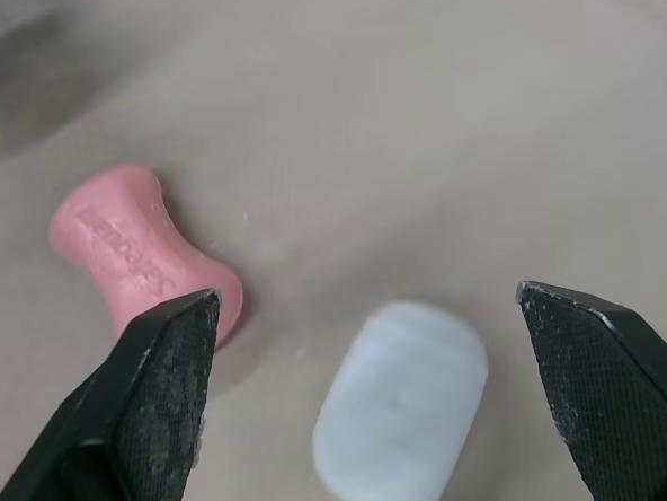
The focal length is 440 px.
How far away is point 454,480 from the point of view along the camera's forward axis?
5.37 inches

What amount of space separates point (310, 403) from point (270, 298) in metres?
0.04

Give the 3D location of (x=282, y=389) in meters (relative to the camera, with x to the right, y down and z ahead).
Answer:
(-0.018, 0.051, 0.161)

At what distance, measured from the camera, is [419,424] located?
14.4 cm

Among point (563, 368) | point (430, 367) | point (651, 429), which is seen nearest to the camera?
point (651, 429)

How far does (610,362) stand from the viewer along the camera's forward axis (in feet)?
0.23

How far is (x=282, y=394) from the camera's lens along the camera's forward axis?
0.16m

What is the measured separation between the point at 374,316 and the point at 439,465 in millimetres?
55

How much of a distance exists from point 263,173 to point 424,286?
8.8 cm

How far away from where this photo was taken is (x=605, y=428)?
7.0 cm

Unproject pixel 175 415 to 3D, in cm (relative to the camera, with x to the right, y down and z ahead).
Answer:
(-2.6, 2.7, 7.2)

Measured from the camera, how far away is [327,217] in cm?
18.9

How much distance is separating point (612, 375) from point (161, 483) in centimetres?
7.1

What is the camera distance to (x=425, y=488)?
136 mm

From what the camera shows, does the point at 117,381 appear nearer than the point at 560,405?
Yes

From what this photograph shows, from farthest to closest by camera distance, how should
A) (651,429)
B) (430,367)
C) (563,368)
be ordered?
(430,367), (563,368), (651,429)

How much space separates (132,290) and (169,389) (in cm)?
10.7

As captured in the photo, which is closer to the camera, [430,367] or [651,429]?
[651,429]

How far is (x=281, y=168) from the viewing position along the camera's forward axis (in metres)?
0.20

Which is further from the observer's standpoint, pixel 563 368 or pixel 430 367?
pixel 430 367

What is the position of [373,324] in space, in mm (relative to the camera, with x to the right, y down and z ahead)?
(15, 28, 167)

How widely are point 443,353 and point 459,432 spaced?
0.087 ft

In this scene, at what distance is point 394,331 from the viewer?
0.16m
